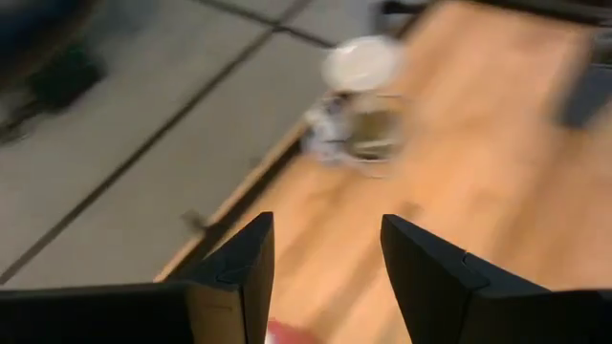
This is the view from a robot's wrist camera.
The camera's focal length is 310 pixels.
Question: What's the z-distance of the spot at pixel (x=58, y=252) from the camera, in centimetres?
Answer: 165.1 cm

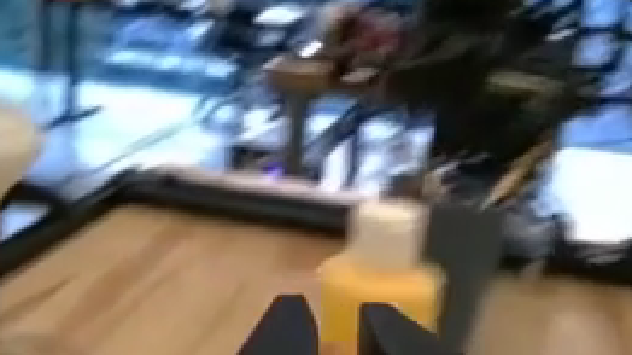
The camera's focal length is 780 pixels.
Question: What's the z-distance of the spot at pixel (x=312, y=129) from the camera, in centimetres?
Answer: 222.8 cm

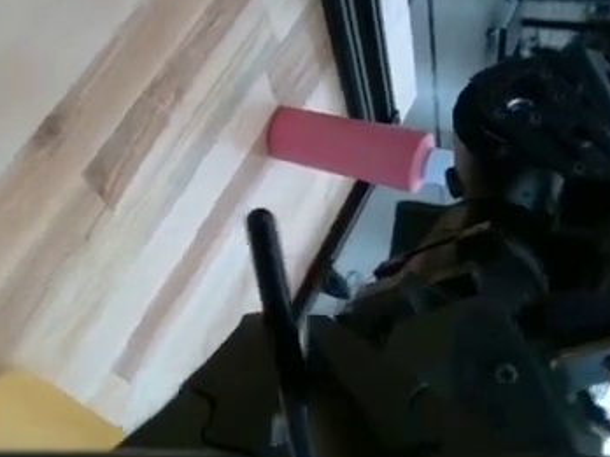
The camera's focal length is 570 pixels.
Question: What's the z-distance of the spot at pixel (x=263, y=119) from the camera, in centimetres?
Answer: 51.6 cm

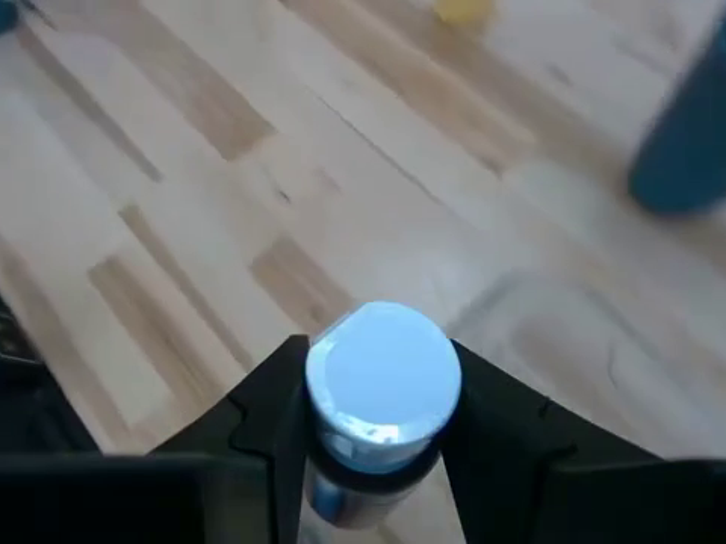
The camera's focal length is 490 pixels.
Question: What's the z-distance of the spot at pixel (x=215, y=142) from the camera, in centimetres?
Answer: 37.2 cm

